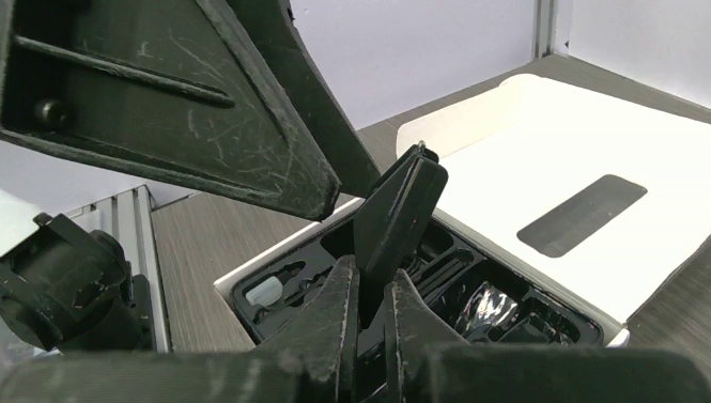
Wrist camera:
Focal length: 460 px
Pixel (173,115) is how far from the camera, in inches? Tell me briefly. The range from the camera to pixel (173,115) is 4.7 in.
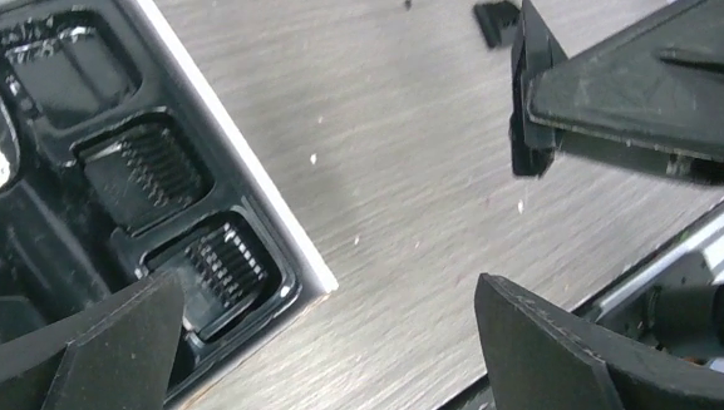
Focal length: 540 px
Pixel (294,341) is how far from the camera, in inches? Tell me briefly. The range from the camera to pixel (294,341) is 13.0 in.
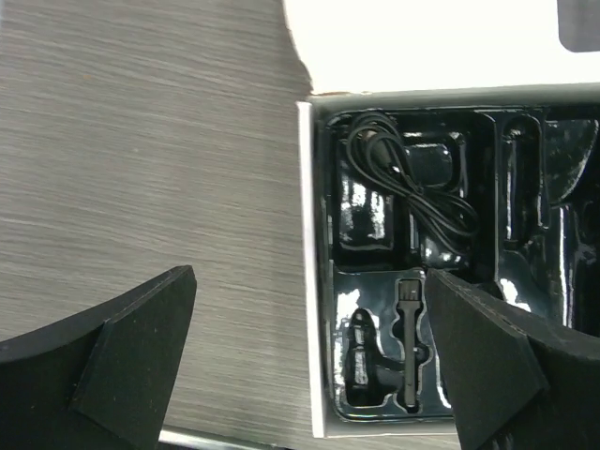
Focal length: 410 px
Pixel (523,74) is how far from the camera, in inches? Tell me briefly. The range from the camera to pixel (523,74) is 8.8 in.
